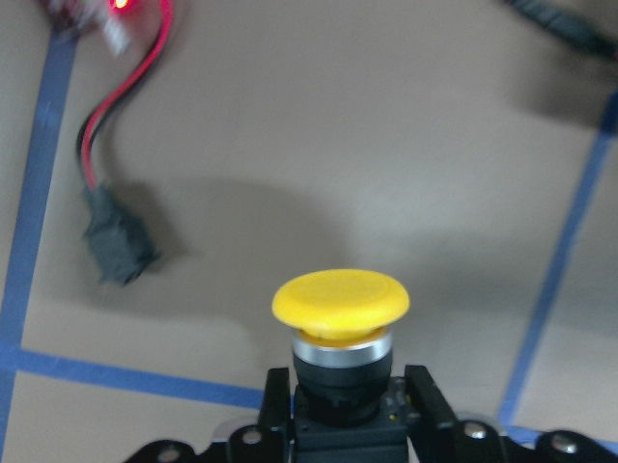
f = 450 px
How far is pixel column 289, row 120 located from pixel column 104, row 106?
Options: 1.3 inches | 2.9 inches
2.9 inches
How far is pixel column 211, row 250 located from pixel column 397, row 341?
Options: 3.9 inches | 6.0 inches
3.9 inches
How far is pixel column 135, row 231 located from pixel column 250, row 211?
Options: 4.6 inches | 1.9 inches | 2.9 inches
1.9 inches
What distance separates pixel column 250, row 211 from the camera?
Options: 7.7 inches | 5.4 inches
7.7 inches
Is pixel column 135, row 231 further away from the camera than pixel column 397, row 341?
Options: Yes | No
No
